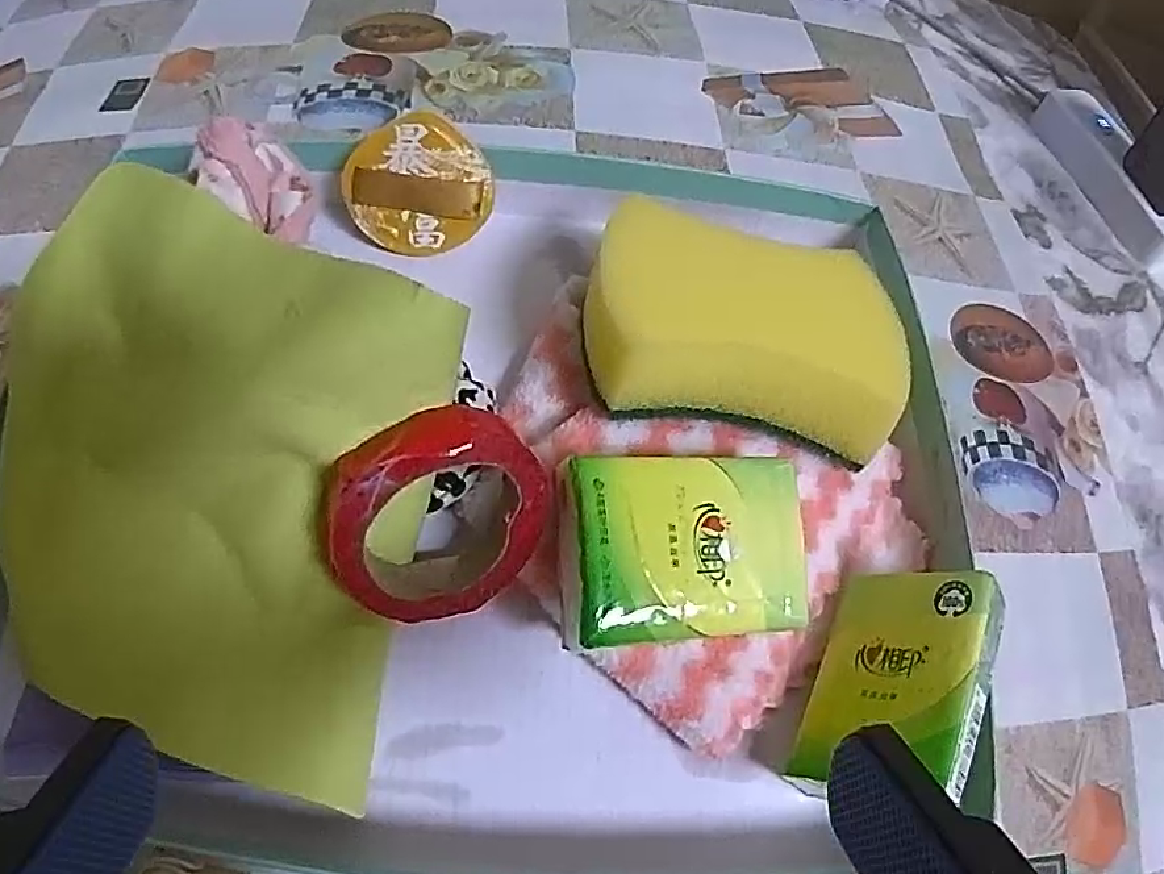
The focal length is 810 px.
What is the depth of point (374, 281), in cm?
18.7
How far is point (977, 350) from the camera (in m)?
0.277
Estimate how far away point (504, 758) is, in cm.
20.5
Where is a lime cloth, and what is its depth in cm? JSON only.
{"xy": [196, 365], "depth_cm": 19.3}
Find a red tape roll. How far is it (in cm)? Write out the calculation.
Location: (453, 436)
Edges: (334, 576), (535, 457)
Size in the image = sqrt((535 - 334)^2 + (576 - 457)^2) = 234 px
Real size: about 5.7 cm
Distance = focal length * real size / size in the image = 810 * 5.7 / 234 = 19.7 cm
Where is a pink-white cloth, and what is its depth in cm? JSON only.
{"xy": [708, 686], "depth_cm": 19.7}
